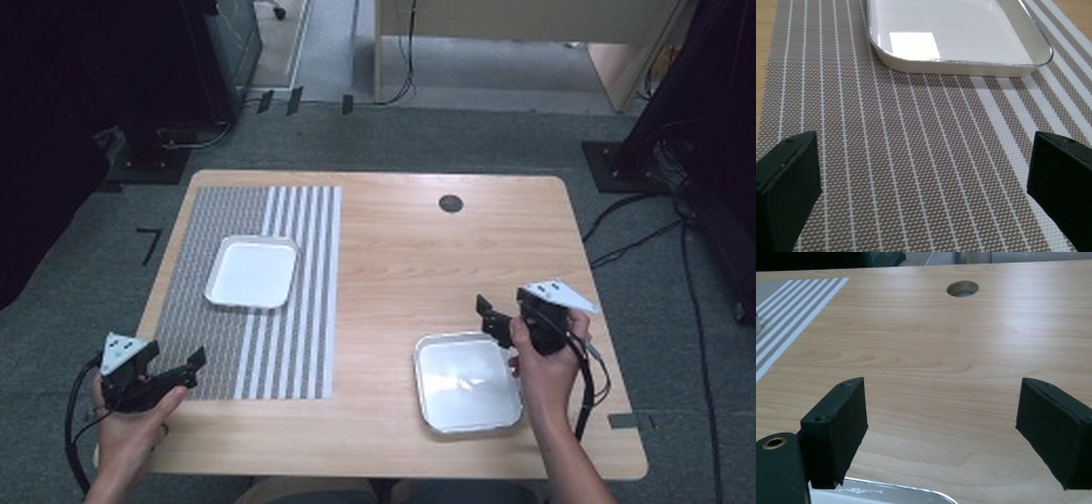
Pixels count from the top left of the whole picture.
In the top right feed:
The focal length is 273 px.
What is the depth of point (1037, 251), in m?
0.14
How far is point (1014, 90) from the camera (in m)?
0.22
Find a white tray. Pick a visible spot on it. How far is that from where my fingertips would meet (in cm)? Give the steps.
Where the fingertips would meet: at (925, 146), depth: about 11.2 cm
White tray: at (961, 68), depth: about 21.0 cm
Ahead = object depth - fingertip depth = 21.0 - 11.2 = 9.8 cm
Right of the fingertips: about 3.7 cm
Down from the fingertips: about -5.4 cm
Straight-line distance = sqrt(ahead^2 + right^2 + down^2) = sqrt(9.8^2 + 3.7^2 + (-5.4)^2) = 11.8 cm
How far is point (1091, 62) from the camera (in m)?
0.25
